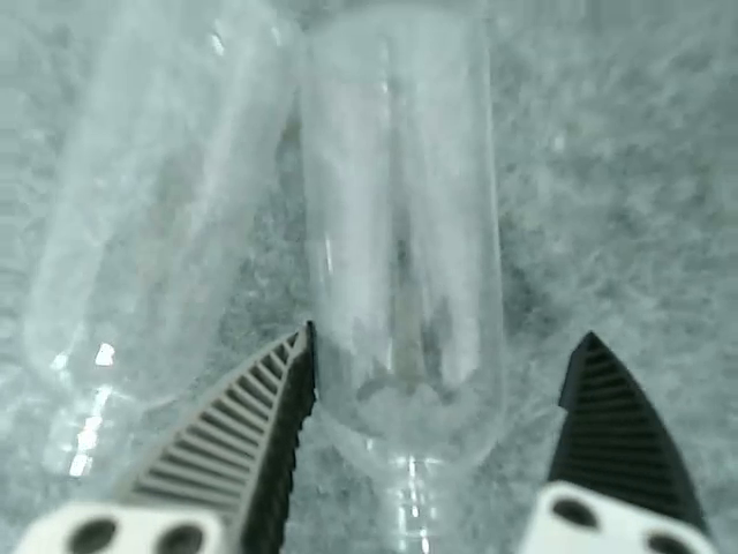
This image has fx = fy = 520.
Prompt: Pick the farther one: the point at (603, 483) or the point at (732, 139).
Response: The point at (732, 139)

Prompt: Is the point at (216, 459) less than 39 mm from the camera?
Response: No

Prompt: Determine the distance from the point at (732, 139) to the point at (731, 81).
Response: 16 mm

